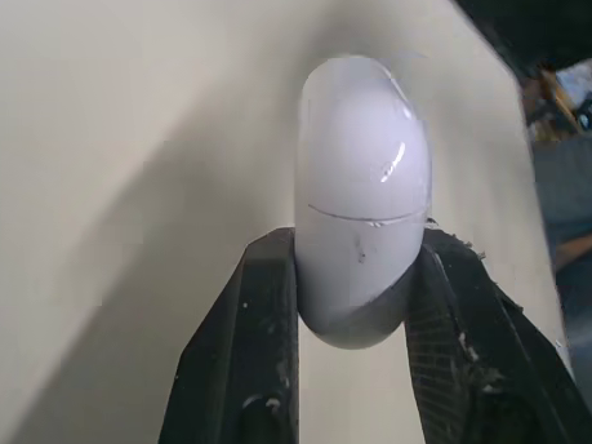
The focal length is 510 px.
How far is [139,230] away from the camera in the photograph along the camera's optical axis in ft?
0.403

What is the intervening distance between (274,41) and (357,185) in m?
0.168

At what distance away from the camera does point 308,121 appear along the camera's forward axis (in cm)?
7.2

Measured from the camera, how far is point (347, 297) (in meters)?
0.076

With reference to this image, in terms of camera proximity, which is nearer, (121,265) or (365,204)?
(365,204)

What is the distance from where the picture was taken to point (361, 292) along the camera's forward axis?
75mm

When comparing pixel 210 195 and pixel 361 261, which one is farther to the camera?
pixel 210 195

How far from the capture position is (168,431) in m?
0.059

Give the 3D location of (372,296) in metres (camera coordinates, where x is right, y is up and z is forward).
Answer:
(0.011, -0.011, 0.076)

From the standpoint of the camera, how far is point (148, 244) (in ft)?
0.401

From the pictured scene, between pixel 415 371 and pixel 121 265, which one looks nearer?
pixel 415 371

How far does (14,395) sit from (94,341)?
1.7cm

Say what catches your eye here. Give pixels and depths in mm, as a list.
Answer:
- case [363,204]: 69 mm

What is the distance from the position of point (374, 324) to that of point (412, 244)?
1.5 centimetres

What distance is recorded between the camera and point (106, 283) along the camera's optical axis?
110 millimetres

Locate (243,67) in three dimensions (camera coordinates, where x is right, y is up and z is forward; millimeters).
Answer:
(-20, 59, 191)

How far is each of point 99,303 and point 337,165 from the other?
6.5cm

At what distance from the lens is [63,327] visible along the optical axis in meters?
0.100
